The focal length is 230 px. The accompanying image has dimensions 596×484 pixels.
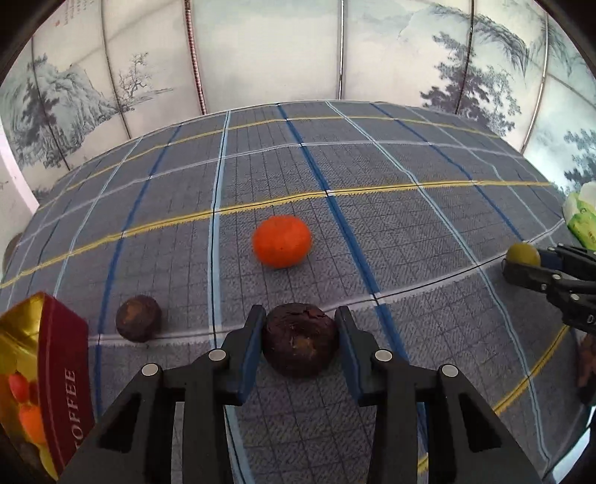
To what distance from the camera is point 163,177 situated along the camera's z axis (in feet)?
0.801

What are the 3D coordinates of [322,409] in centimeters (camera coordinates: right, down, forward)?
(1.2, 8.3, 10.0)

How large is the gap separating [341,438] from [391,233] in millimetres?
151

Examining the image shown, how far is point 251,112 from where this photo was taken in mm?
382

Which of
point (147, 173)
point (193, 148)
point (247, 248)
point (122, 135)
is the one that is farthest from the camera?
point (122, 135)

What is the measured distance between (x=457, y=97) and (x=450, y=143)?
620 mm

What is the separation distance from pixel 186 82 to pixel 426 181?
0.817 m

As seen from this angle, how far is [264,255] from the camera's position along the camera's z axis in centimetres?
14.2

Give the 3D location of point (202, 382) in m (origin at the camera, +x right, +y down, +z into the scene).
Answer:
(-0.031, 0.042, 0.061)

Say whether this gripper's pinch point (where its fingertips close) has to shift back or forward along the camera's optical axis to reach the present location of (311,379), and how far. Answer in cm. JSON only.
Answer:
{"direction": "back", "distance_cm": 2.0}

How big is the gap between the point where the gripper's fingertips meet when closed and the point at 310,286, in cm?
2.3

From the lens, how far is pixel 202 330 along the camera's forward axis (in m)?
0.129

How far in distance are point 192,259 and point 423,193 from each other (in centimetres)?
22.9

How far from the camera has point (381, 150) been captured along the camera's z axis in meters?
0.267

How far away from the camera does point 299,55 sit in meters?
0.557

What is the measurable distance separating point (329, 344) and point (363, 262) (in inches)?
2.94

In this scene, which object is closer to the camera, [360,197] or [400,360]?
[400,360]

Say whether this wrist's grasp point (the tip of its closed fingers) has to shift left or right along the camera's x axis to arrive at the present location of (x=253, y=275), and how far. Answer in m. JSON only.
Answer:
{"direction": "left", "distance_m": 0.030}

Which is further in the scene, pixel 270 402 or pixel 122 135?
pixel 122 135

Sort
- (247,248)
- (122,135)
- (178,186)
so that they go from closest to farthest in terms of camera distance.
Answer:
(247,248), (178,186), (122,135)

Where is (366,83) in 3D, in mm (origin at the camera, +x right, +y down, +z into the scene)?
(247, -614, 644)

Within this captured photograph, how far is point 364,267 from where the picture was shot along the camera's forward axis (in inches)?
6.12

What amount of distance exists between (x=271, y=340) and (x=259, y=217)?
0.114 metres

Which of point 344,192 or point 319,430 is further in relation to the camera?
point 344,192

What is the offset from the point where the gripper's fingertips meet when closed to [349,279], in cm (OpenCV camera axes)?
(3.4, -1.6, 1.9)

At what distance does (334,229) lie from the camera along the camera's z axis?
7.02 inches

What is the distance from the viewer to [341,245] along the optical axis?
0.551 feet
